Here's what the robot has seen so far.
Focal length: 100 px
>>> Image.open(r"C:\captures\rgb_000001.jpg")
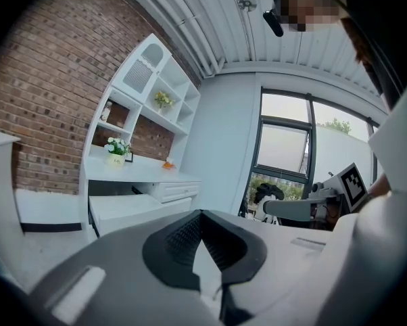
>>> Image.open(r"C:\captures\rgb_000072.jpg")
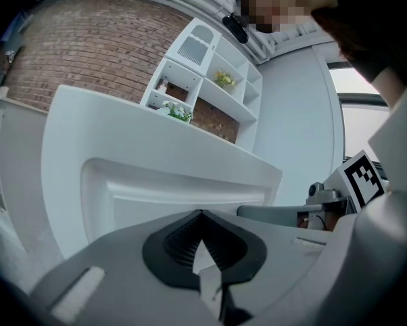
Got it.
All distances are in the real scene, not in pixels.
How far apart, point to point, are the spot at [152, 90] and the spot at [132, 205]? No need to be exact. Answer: 24 inches
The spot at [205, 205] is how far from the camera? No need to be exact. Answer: 5 inches
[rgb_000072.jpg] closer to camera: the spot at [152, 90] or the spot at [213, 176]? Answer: the spot at [213, 176]
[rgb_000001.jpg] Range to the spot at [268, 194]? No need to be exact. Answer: 46 inches
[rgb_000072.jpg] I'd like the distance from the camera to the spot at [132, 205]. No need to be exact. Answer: 3 inches
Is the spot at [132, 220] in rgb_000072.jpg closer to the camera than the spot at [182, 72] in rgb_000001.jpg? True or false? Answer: true
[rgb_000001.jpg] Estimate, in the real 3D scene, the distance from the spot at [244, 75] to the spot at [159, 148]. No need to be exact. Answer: 75 inches
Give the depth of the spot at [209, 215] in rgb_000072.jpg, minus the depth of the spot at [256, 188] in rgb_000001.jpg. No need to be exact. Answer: -52 inches
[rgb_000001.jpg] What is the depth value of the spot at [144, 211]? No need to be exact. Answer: 10 inches
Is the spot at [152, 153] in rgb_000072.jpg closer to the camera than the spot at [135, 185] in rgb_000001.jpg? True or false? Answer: true
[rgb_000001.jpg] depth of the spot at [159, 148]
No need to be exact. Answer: 52 inches
